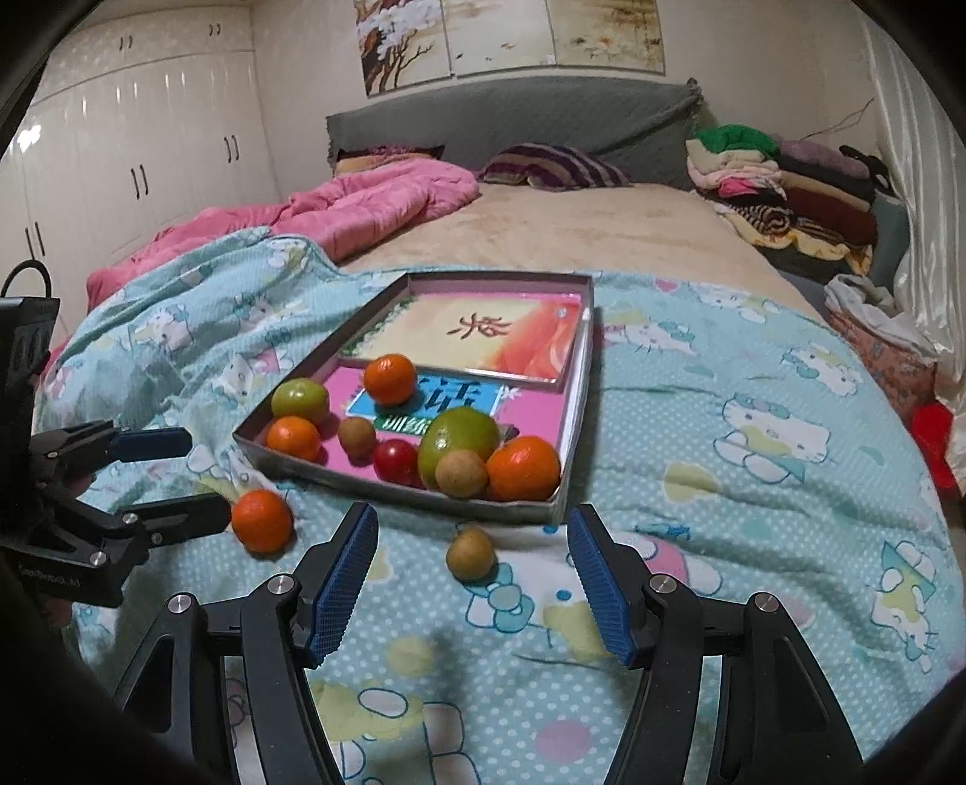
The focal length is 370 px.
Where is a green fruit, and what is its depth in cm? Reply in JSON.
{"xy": [457, 429], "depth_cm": 19.9}
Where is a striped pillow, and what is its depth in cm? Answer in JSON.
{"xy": [551, 167], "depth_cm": 118.4}
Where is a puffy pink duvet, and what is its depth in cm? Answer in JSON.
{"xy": [354, 211], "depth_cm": 69.6}
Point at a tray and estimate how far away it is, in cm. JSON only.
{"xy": [531, 399], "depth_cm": 26.7}
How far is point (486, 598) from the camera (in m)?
0.157
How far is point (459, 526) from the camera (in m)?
0.178
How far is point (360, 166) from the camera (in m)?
1.736
